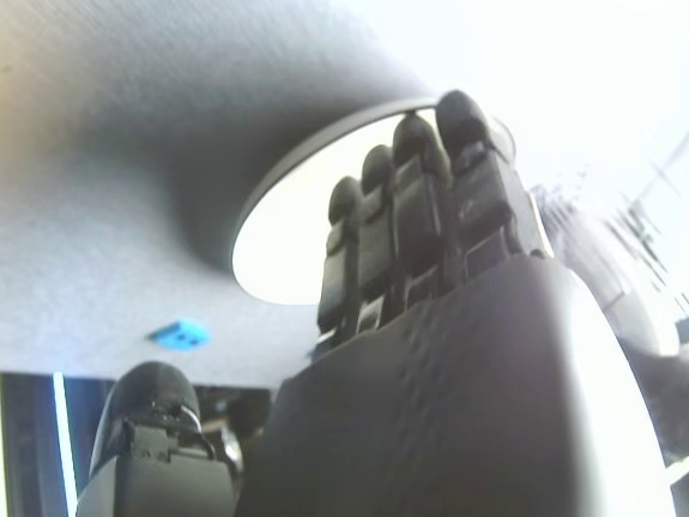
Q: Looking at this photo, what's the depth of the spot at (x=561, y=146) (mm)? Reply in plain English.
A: Maybe 307 mm.
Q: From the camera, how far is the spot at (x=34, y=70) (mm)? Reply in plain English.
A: It's roughly 126 mm from the lens.
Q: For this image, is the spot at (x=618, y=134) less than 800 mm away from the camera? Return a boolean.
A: True
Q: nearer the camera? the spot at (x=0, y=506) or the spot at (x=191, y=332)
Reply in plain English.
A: That's the spot at (x=191, y=332).
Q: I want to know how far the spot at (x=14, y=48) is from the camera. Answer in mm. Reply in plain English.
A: Maybe 118 mm.
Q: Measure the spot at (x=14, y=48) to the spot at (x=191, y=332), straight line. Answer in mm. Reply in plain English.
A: Roughly 241 mm.
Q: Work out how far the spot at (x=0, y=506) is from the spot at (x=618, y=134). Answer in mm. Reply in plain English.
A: My estimate is 701 mm.
